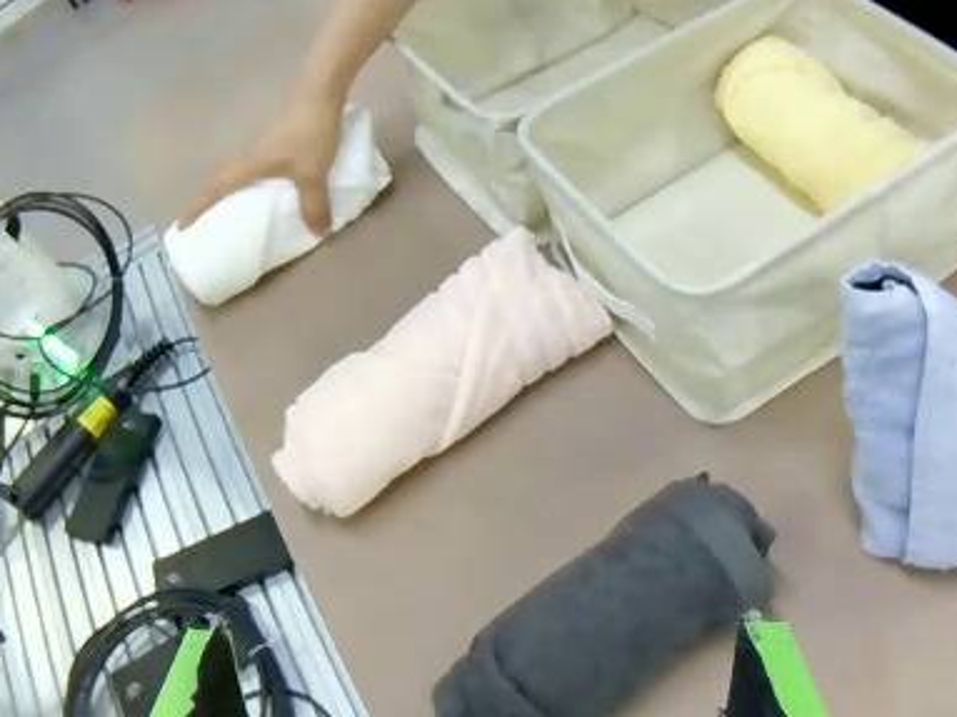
Operator: To place a cup beside the dark grey roll at 540,680 on the side away from the yellow roll at 830,146, should it go left or right of the dark grey roll at 540,680 in the image?
Robot: left
Operator: Were this image turned on its side counterclockwise, would the yellow roll at 830,146 be shown above or below the dark grey roll at 540,680?
Robot: above
